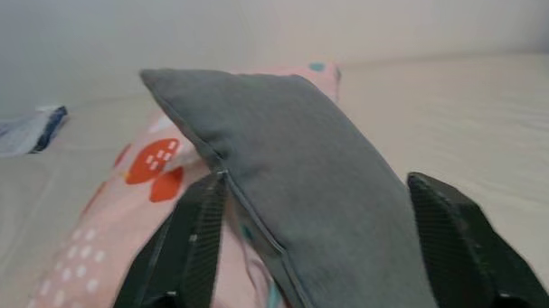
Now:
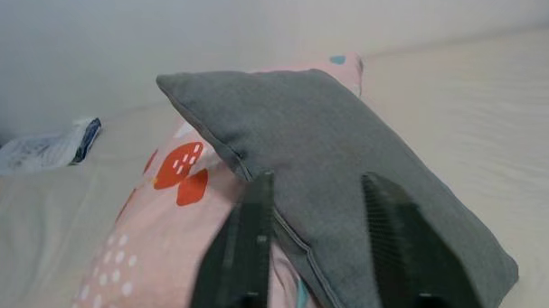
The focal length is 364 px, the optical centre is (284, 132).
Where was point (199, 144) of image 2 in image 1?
[175, 141]
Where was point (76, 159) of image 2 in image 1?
[37, 147]
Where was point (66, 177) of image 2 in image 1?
[26, 166]
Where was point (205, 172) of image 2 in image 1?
[181, 169]
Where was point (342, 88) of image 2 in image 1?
[322, 96]
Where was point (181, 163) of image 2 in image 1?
[155, 159]
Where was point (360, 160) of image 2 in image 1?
[338, 167]
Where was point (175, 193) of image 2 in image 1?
[149, 189]
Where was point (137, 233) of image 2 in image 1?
[105, 228]
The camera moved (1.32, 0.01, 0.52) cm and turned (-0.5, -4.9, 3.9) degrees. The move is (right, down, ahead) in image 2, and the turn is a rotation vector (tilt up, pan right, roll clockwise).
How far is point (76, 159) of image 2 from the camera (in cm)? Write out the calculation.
In image 1: (37, 147)
Lens distortion: small
With the camera's turn undone = (37, 147) rotated by (0.5, 4.9, -3.9) degrees = (82, 158)
Shift in x = 82 - 76 = 6 px, too small to triangulate
Estimated depth ~ 93.6 cm
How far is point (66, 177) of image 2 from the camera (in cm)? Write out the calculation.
In image 1: (26, 166)
Lens distortion: small
With the camera's turn undone = (26, 166) rotated by (0.5, 4.9, -3.9) degrees = (73, 177)
Shift in x = 73 - 66 = 7 px, too small to triangulate
Estimated depth ~ 87.5 cm
